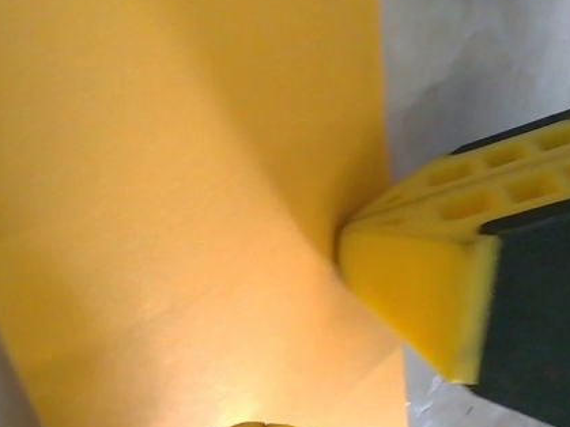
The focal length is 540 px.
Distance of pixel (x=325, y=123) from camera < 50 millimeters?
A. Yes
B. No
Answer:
B.
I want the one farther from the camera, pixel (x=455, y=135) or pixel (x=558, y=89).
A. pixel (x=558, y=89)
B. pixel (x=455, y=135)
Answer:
A.
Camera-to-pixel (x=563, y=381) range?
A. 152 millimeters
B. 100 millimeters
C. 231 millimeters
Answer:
B.
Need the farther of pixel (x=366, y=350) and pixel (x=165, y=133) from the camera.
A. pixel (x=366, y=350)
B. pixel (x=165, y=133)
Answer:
A.
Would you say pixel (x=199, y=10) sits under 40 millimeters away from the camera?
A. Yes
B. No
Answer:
B.
